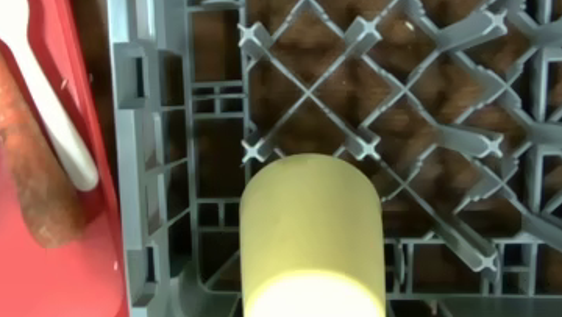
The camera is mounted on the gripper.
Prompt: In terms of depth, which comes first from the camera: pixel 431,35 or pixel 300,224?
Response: pixel 300,224

